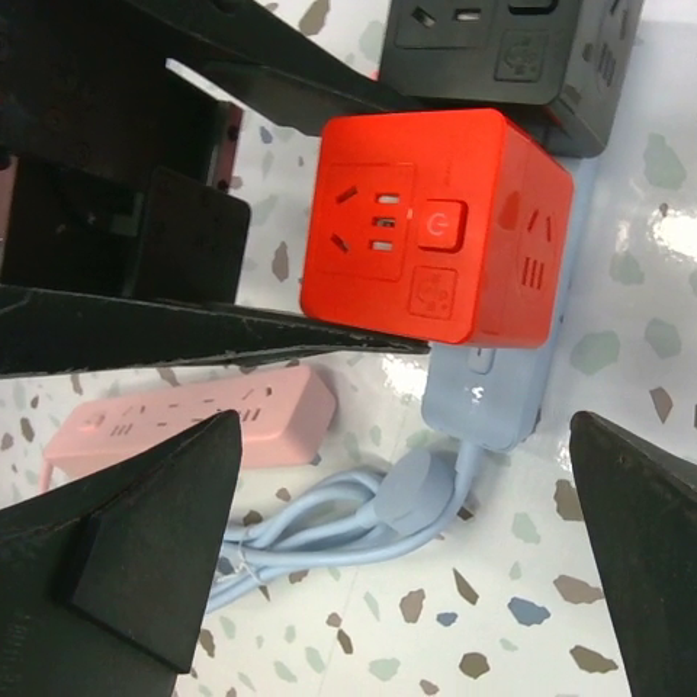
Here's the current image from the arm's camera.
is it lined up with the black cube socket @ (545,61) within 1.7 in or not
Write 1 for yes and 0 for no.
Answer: 0
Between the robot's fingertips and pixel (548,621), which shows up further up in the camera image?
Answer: The robot's fingertips.
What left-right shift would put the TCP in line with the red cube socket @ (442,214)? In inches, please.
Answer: 0.4 in to the right.
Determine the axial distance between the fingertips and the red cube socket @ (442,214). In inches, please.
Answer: 1.5 in.
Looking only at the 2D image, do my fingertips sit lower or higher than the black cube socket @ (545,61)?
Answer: Lower.
